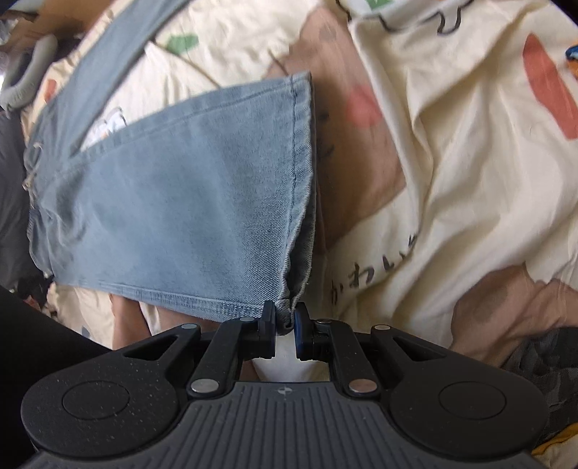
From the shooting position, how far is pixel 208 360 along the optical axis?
6.8cm

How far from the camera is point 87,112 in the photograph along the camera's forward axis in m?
0.346

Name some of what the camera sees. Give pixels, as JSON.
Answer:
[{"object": "leg hem", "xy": [300, 188]}, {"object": "bedspread", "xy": [470, 144]}]

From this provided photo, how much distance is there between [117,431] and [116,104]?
0.460 m

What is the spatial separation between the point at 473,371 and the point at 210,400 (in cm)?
6.8

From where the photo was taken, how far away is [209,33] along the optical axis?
24.0cm

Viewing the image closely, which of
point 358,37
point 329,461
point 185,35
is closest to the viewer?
point 329,461

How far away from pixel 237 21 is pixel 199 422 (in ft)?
1.140

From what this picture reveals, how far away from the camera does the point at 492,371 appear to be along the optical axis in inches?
2.10

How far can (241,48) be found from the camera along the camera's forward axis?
0.226 m

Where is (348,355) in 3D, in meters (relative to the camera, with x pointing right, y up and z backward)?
(0.016, -0.031, -0.072)

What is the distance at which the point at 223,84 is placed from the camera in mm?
235

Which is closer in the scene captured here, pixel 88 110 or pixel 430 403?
pixel 430 403

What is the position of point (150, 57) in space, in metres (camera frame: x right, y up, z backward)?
(-0.217, 0.286, -0.285)

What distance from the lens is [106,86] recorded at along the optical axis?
325 millimetres

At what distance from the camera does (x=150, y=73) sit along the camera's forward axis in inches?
11.27

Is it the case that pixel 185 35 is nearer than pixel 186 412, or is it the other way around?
pixel 186 412

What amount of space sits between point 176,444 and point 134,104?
1.368ft
